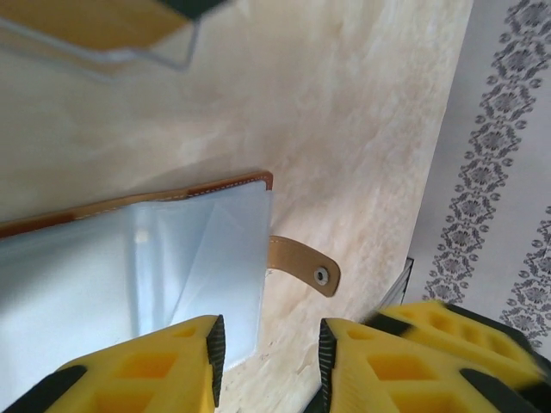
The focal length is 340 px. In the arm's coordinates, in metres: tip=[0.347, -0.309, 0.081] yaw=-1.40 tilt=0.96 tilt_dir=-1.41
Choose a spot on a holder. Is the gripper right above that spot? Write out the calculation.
Holder: at (130, 268)
Going straight down, the gripper lands at: (147, 263)
Offset right in the picture ≈ -0.007 m
Offset up in the picture ≈ 0.001 m
Picture right, in the arm's axes = (cos(yaw), sin(yaw)) = (cos(-1.40), sin(-1.40)) = (0.170, -0.985)
Picture up, in the arm's axes = (-sin(yaw), cos(yaw)) = (0.985, 0.170)
Move = offset right × picture right + offset up × picture up = -0.007 × (0.170, -0.985) + 0.001 × (0.985, 0.170) = (0.000, 0.007) m
New position = tip + move = (0.347, -0.309) + (0.000, 0.007) = (0.347, -0.302) m
Distance to move = √(0.000² + 0.007²) = 0.007 m
Lined up (within 0.02 m)? 0.007 < 0.02, so yes
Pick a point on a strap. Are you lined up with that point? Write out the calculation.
Strap: at (300, 264)
Going straight down, the gripper lands at: (147, 263)
Offset right in the picture ≈ 0.079 m
Offset up in the picture ≈ -0.038 m
Picture right, in the arm's axes = (cos(yaw), sin(yaw)) = (cos(-1.40), sin(-1.40)) = (0.170, -0.985)
Picture up, in the arm's axes = (-sin(yaw), cos(yaw)) = (0.985, 0.170)
Move = offset right × picture right + offset up × picture up = 0.079 × (0.170, -0.985) + (-0.038) × (0.985, 0.170) = (-0.024, -0.084) m
New position = tip + move = (0.347, -0.309) + (-0.024, -0.084) = (0.323, -0.393) m
Distance to move = √((-0.024)² + (-0.084)²) = 0.087 m
Lined up (within 0.02 m)? 0.087 ≥ 0.02, so no
